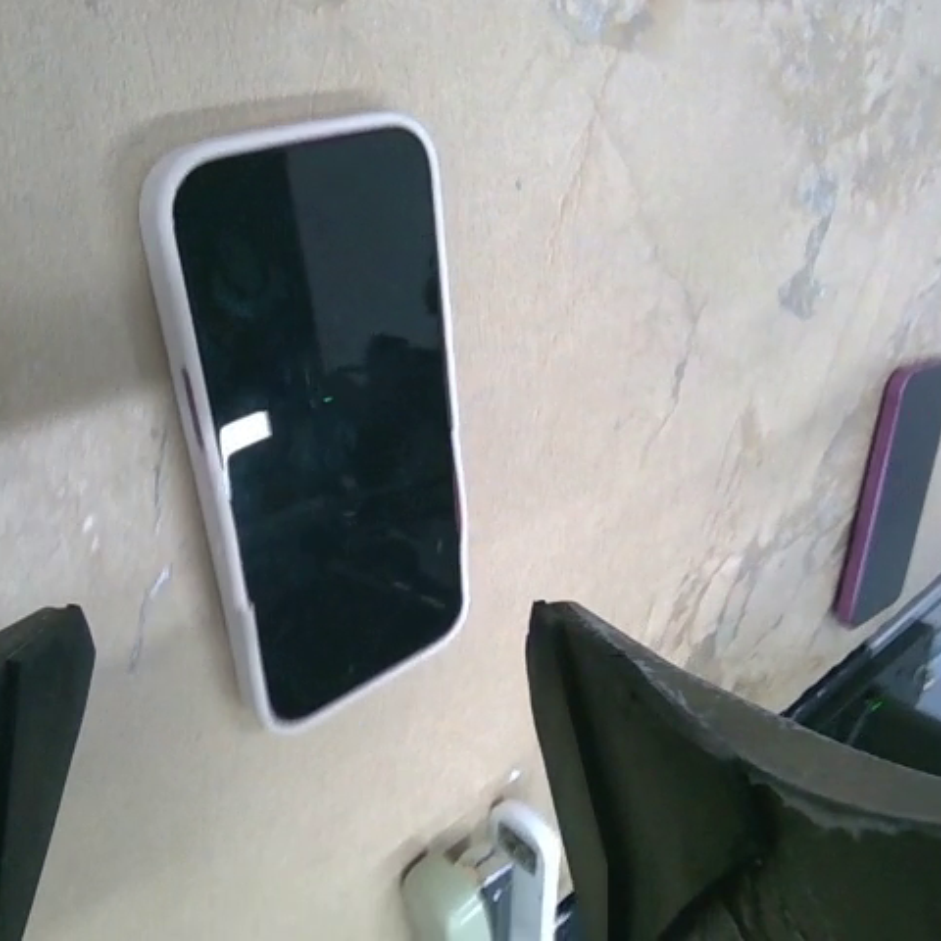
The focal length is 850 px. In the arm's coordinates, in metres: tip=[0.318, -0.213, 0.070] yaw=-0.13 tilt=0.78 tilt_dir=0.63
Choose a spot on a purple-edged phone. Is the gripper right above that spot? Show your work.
Purple-edged phone: pixel (922, 383)
Where the gripper would land: (159, 512)
Gap right in the image ≈ 0.414 m
Gap up in the image ≈ -0.019 m (measured in the arm's xy plane; from this camera angle, the point appears above the landing spot)
Image right, in the arm's axes = (cos(yaw), sin(yaw)) = (cos(-0.13), sin(-0.13)) = (0.992, -0.130)
Image up, in the arm's axes = (-sin(yaw), cos(yaw)) = (0.130, 0.992)
Move = gap right × image right + gap up × image up = 0.414 × (0.992, -0.130) + (-0.019) × (0.130, 0.992) = (0.408, -0.073) m
New position = tip + move = (0.318, -0.213) + (0.408, -0.073) = (0.726, -0.286) m
Distance to move = √(0.408² + (-0.073)²) = 0.414 m
Lined up (within 0.02 m)? 0.414 ≥ 0.02, so no
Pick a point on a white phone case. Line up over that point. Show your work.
White phone case: pixel (247, 142)
Where the gripper would land: (159, 512)
Gap right in the image ≈ 0.019 m
Gap up in the image ≈ 0.081 m
Image right, in the arm's axes = (cos(yaw), sin(yaw)) = (cos(-0.13), sin(-0.13)) = (0.992, -0.130)
Image up, in the arm's axes = (-sin(yaw), cos(yaw)) = (0.130, 0.992)
Move = gap right × image right + gap up × image up = 0.019 × (0.992, -0.130) + 0.081 × (0.130, 0.992) = (0.029, 0.078) m
New position = tip + move = (0.318, -0.213) + (0.029, 0.078) = (0.347, -0.135) m
Distance to move = √(0.029² + 0.078²) = 0.083 m
Lined up already (within 0.02 m)? 0.083 ≥ 0.02, so no
